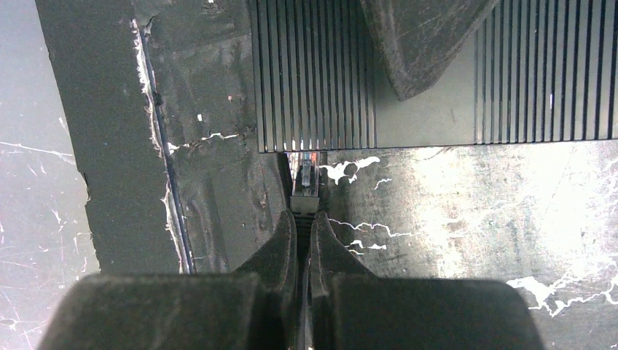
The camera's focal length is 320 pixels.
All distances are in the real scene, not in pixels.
The spot at 436,93 and the spot at 232,235 are 0.123 m apart.
Checking the spot at 597,318 against the spot at 105,180, the one with less depth is the spot at 597,318.
The distance from the camera to the spot at 393,180 is 0.155 m.
From the lens, the spot at 232,235 is about 0.173 m away.
